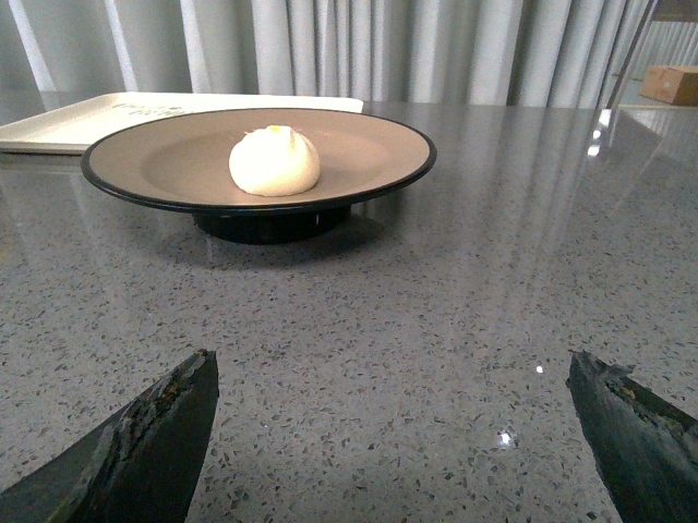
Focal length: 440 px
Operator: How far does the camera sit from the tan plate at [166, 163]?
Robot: 0.295 m, roughly.
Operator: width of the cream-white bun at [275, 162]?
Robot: Somewhere near 0.055 m.
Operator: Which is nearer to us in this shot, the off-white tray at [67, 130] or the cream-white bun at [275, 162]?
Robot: The nearer one is the cream-white bun.
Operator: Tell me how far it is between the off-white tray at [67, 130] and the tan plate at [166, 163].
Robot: ~0.293 m
